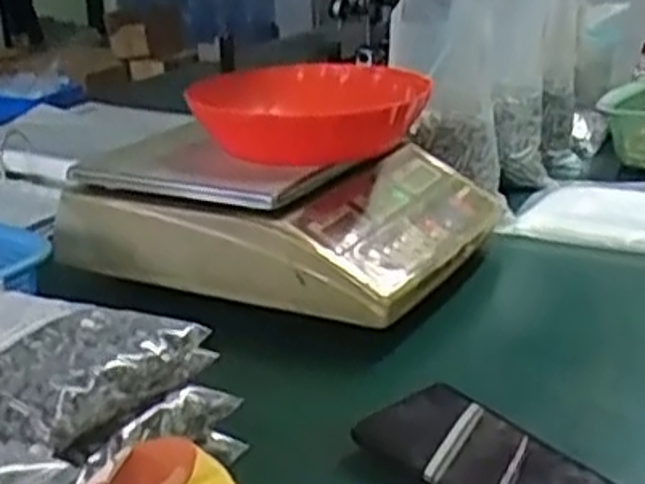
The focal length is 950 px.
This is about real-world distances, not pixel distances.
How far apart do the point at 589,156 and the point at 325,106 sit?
1.449ft

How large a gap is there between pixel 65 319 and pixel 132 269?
0.870 ft

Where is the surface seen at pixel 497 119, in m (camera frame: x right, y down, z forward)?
(0.187, -0.131, 1.020)

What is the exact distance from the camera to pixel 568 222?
2.951ft

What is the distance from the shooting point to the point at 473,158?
3.135ft

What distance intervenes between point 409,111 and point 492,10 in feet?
0.84

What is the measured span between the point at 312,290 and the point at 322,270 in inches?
0.72

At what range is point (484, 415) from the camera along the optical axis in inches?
22.42

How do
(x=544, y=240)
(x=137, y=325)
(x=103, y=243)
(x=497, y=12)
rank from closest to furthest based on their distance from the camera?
(x=137, y=325)
(x=103, y=243)
(x=544, y=240)
(x=497, y=12)

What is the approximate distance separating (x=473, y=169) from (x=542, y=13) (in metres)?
0.23

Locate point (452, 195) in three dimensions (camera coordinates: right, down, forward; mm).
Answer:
(118, -42, 868)

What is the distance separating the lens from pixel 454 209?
85.3 cm

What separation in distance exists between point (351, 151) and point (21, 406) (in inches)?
16.59

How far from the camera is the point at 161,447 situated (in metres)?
0.44

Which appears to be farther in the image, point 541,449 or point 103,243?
point 103,243

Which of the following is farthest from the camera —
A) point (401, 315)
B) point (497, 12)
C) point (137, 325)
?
point (497, 12)

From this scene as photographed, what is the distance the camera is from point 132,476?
424 mm

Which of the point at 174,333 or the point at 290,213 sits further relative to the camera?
the point at 290,213

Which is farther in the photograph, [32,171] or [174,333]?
[32,171]

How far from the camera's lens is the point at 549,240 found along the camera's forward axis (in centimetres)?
90.1

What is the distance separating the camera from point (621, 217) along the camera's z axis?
90.7 centimetres

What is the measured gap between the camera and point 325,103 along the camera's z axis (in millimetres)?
876

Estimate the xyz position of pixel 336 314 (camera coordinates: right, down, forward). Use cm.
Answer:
(1.1, 5.4, 71.2)
